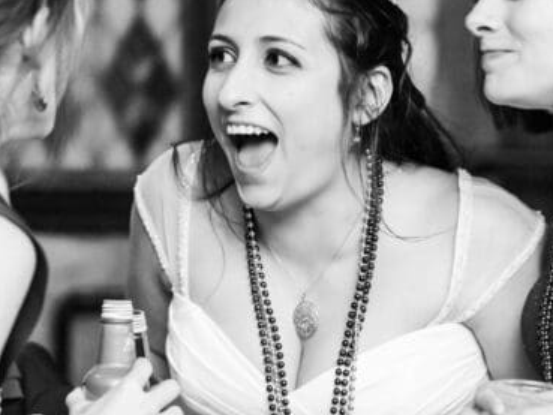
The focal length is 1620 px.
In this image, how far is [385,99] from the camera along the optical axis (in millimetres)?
2552

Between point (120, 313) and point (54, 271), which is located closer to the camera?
point (120, 313)

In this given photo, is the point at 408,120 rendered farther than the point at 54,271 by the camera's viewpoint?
No

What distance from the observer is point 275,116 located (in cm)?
240

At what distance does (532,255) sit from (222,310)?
0.48 metres

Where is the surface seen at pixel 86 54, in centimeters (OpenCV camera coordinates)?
(-54, -43, 462)

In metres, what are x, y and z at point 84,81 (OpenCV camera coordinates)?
(-0.55, -0.36, 4.62)

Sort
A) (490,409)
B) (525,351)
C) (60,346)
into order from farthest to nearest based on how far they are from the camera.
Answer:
1. (60,346)
2. (525,351)
3. (490,409)

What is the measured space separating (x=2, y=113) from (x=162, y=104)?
9.72 ft

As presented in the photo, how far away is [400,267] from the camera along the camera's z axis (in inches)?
96.9

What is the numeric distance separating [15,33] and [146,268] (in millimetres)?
1072

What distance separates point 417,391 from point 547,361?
28 cm

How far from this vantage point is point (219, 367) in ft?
7.91

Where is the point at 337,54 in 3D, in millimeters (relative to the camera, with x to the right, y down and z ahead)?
(93, -231, 2466)

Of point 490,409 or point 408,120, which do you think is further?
point 408,120

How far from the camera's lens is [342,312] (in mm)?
2444

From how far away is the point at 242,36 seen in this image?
2444 mm

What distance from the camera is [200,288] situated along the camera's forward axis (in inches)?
99.7

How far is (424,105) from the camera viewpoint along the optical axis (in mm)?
2620

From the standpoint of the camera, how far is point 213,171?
259cm

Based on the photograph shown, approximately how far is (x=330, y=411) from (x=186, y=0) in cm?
243

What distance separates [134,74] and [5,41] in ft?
9.98

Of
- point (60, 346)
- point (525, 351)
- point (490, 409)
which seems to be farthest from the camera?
point (60, 346)
